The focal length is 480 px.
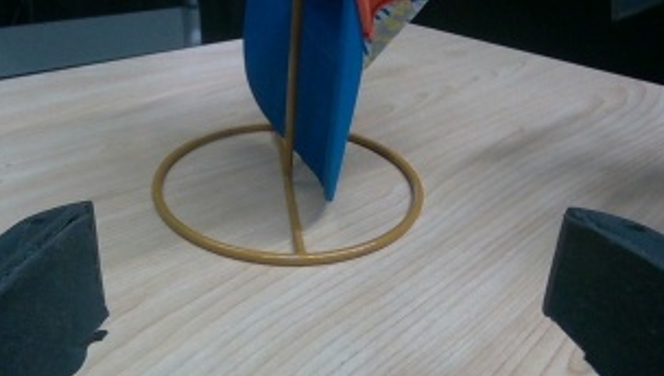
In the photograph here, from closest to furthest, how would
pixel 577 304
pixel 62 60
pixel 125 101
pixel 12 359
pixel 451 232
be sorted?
pixel 12 359 < pixel 577 304 < pixel 451 232 < pixel 125 101 < pixel 62 60

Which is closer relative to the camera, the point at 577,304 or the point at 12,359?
the point at 12,359

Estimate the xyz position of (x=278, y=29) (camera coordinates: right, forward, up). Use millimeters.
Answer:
(-29, 256, 85)

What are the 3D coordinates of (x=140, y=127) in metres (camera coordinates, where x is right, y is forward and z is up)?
(-0.144, 0.344, 0.045)

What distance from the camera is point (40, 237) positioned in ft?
0.225

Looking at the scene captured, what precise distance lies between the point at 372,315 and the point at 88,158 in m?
0.216

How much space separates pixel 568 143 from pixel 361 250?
0.223 metres

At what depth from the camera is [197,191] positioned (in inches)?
10.81

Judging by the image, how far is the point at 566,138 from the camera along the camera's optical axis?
0.383 m

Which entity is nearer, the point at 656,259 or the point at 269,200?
the point at 656,259

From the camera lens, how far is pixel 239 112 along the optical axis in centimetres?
38.2

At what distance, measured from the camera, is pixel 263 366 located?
174 mm

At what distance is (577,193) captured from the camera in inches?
12.19

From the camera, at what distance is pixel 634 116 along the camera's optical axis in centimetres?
43.4

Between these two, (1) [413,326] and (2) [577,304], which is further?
(1) [413,326]

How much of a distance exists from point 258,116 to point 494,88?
0.237 metres

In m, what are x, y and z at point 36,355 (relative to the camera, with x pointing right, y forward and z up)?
(-0.044, 0.064, -0.025)

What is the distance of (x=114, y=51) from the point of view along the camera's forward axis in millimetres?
1666

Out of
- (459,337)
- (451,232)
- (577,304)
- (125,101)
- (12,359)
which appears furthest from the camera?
(125,101)

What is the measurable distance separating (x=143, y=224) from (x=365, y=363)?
138 mm

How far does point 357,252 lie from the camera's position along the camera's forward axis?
0.769 ft

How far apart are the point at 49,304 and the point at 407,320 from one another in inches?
6.22

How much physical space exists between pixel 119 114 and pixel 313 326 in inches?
10.25
